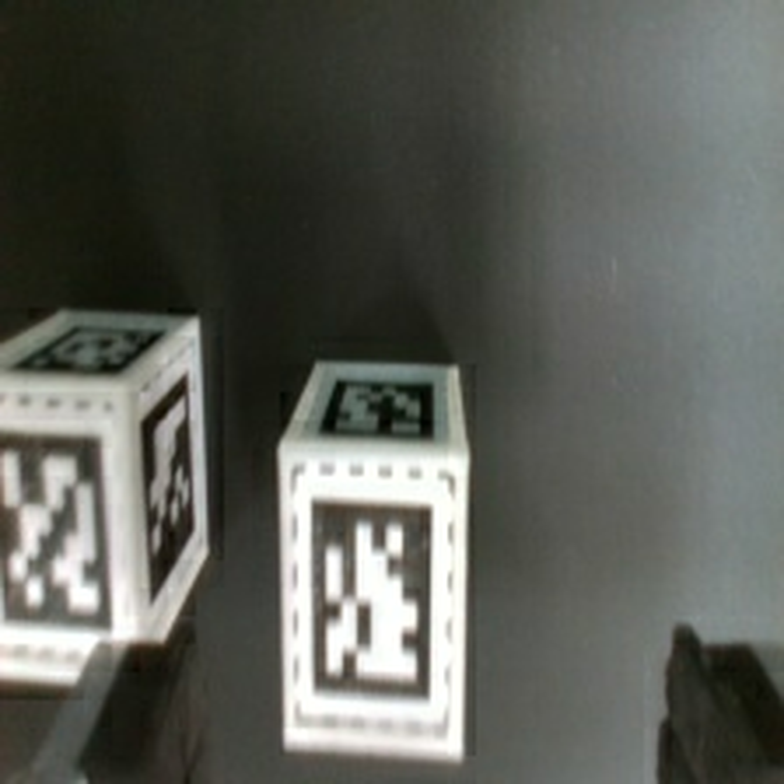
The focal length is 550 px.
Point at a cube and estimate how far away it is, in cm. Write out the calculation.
Location: (372, 460)
Edge pixels: (281, 563), (463, 563)
Apparent size = 463 − 281 = 182 px
Actual size ≈ 3.0 cm
Distance = focal length × actual size ÷ apparent size = 550 × 3.0 ÷ 182 = 9.1 cm
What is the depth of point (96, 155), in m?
0.115
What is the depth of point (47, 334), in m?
0.108
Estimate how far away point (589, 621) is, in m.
0.124
